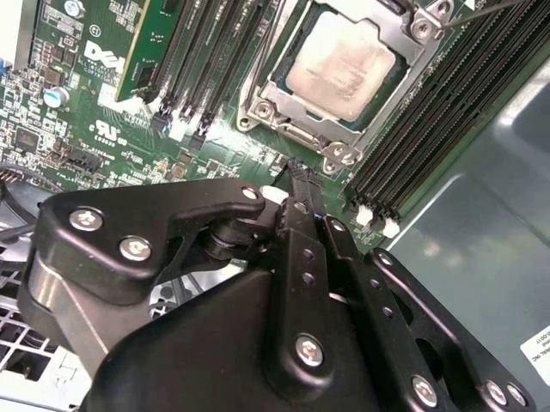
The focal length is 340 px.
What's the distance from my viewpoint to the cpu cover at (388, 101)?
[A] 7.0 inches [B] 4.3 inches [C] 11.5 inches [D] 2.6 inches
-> A
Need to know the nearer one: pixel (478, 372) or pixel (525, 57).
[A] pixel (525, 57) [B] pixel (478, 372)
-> B
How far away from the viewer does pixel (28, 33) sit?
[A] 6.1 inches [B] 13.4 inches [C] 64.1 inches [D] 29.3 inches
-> A
